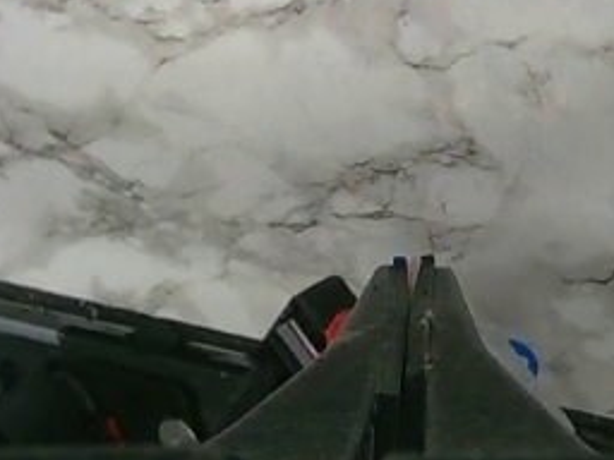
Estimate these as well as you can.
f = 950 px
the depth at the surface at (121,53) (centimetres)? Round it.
48 cm

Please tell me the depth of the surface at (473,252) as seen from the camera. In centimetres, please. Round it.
40 cm

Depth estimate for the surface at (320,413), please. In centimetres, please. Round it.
9 cm

